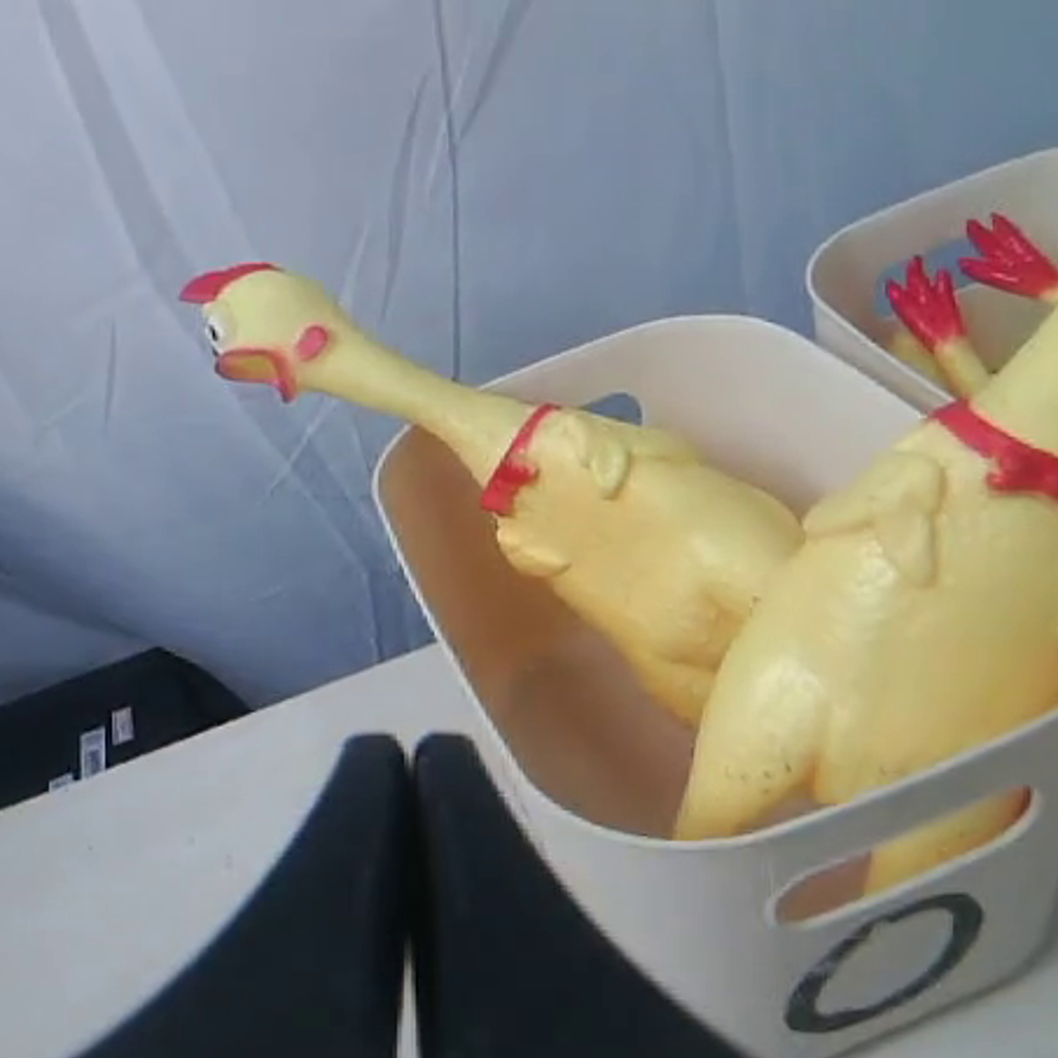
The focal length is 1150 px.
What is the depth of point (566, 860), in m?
0.341
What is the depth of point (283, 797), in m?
0.525
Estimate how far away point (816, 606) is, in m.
0.327
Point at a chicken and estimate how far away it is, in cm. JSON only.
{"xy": [947, 596], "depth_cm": 30.5}
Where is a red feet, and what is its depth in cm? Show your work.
Position in the image: (1014, 267)
Endpoints: (967, 227), (1038, 298)
Apparent size = sqrt((1038 - 967)^2 + (298 - 227)^2) = 100 px
Actual size: about 4.2 cm
Distance from the camera = focal length * actual size / apparent size = 1150 * 4.2 / 100 = 48.3 cm
